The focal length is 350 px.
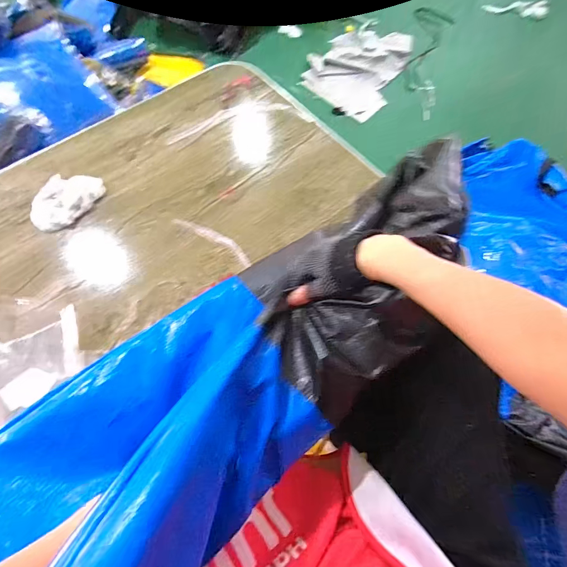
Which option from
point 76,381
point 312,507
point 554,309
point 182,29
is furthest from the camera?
point 182,29

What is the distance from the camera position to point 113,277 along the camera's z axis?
48.1 cm

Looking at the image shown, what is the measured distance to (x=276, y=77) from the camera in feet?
4.323

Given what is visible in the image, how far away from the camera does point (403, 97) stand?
1.368m

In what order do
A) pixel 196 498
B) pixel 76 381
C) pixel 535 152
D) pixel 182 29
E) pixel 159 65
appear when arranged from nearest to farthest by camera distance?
pixel 196 498 < pixel 76 381 < pixel 535 152 < pixel 159 65 < pixel 182 29

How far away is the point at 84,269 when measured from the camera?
1.581 feet

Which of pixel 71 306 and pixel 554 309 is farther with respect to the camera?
pixel 71 306

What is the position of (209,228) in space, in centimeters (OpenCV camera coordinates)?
(-11.0, -8.2, 52.0)

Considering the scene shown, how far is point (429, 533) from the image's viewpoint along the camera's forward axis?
407 mm

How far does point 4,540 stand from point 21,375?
171 millimetres

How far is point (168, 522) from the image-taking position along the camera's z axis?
0.269 meters

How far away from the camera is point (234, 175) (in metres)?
0.562

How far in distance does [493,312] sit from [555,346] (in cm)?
4.5

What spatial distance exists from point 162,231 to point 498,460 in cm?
52.2

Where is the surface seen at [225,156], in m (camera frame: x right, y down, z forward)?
(-0.095, -0.209, 0.576)

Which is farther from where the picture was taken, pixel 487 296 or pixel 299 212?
pixel 299 212

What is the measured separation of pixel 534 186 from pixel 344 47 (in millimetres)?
913

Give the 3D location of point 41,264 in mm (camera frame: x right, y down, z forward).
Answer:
(-334, -26, 482)

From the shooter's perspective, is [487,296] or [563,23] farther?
[563,23]

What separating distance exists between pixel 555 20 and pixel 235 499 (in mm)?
2273

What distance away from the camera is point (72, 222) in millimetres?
510

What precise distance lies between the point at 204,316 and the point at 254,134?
1.119 ft

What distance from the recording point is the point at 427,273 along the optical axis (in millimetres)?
317
